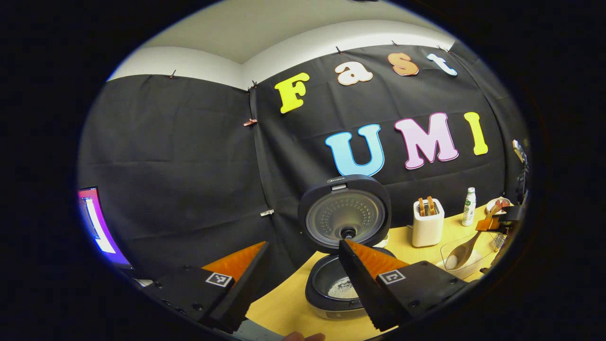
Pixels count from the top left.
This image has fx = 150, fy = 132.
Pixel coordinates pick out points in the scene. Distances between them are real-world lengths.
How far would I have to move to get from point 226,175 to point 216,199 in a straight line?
The distance is about 17.4cm.

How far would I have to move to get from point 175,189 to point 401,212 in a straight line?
The distance is about 120.9cm.

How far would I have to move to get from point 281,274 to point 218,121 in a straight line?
The distance is about 135.2cm.

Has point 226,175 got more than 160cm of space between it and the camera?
Nope

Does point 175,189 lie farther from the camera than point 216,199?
Nope

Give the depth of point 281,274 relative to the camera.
It's about 93.0cm away.

